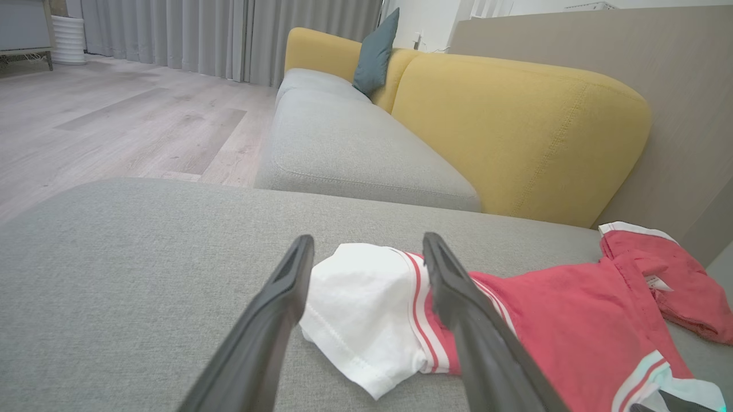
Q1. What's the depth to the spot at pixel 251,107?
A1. 228.1 centimeters.

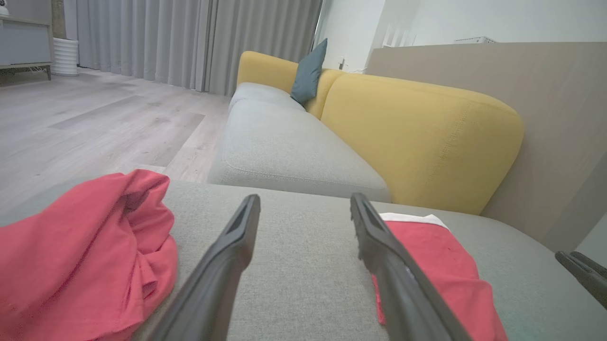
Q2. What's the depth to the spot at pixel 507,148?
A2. 67.6 centimeters.

